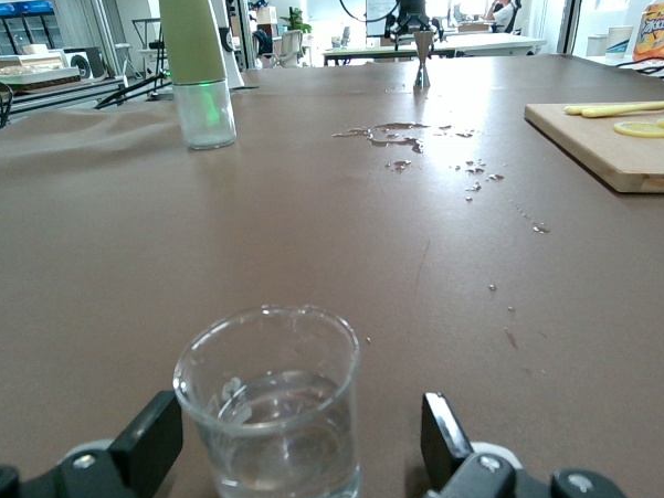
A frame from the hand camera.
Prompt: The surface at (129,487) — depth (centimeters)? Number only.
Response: 11.3

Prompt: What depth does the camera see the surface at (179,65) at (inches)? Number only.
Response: 20.6

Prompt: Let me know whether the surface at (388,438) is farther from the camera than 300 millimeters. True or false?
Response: false

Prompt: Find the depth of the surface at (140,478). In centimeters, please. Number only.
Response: 11.7

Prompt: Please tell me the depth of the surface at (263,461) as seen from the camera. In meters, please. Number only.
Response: 0.138

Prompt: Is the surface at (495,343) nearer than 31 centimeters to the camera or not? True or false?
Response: true

